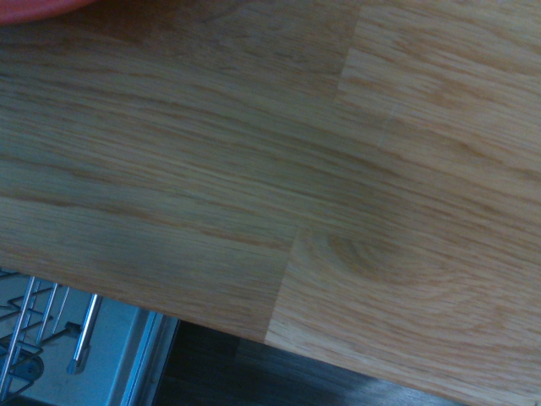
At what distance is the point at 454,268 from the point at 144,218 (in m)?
0.13

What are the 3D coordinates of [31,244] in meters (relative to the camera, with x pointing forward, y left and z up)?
(0.208, 0.097, -0.018)

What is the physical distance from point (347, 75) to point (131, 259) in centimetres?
11.4

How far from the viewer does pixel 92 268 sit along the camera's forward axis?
20.9 cm

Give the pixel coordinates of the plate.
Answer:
[37, 8]

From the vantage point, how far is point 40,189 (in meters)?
0.21

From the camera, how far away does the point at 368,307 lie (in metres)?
0.21

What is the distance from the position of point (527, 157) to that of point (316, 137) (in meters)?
0.09

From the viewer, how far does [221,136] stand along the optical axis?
0.20 m

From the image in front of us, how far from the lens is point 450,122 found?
20.6 centimetres

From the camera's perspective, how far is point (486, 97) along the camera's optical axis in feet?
0.67

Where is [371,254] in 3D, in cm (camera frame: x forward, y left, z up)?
(20.9, -4.1, -2.3)

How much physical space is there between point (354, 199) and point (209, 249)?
6.2 centimetres

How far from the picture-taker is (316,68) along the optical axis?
0.670 ft

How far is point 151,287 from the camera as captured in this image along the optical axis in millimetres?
210
